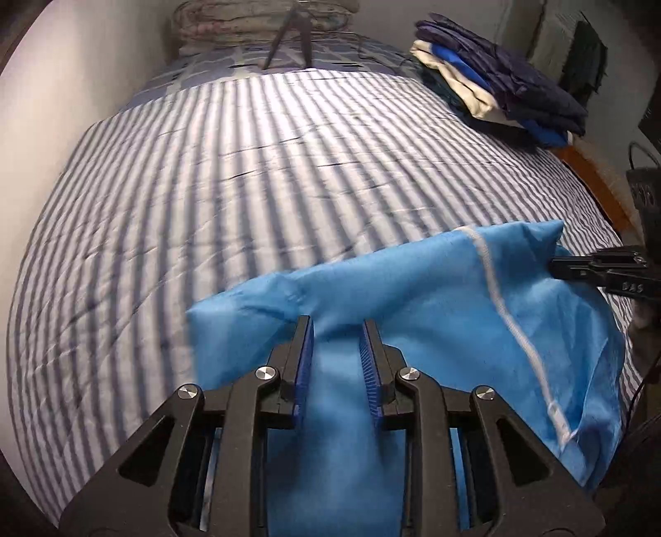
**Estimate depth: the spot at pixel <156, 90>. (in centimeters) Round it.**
41 centimeters

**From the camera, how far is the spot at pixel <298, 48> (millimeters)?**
626 millimeters

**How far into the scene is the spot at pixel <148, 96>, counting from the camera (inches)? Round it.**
15 inches

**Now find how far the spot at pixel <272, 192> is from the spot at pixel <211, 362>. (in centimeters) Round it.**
14 centimeters

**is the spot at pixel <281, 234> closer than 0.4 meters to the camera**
Yes

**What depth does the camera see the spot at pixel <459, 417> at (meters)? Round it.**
0.06 meters

